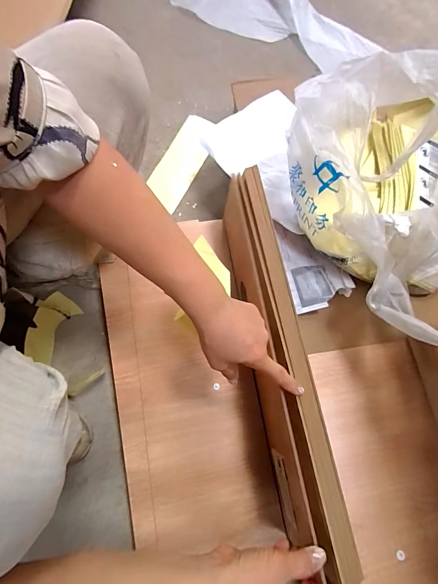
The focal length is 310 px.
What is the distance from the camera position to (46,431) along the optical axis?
0.239 metres

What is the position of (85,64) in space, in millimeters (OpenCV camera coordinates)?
(-128, -222, 287)

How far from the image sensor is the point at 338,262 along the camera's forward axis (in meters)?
0.464

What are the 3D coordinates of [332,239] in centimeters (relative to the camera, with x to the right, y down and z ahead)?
(17.2, -8.3, 45.7)

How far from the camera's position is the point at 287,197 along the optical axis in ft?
1.746

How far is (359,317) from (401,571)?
1.043ft

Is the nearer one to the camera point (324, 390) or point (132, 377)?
point (324, 390)

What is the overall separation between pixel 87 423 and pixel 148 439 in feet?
0.367

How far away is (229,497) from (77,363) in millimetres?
337

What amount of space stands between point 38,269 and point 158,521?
42.2cm

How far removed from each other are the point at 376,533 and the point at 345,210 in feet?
1.362

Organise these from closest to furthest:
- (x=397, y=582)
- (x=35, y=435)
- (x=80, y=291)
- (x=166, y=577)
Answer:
(x=35, y=435) < (x=166, y=577) < (x=397, y=582) < (x=80, y=291)

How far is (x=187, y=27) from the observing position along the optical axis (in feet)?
2.862

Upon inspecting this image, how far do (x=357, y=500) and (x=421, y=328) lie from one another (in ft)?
0.816

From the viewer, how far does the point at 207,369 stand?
0.543 m

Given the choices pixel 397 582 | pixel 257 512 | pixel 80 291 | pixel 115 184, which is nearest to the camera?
pixel 115 184

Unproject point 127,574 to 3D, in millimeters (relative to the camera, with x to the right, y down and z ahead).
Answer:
(-76, 235, 287)

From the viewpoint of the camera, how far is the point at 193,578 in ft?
0.994

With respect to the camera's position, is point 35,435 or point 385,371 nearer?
point 35,435

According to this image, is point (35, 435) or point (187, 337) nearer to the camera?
point (35, 435)

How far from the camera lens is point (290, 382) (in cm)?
38.2

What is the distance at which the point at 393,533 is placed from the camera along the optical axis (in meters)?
0.424

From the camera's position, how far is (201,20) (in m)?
0.857
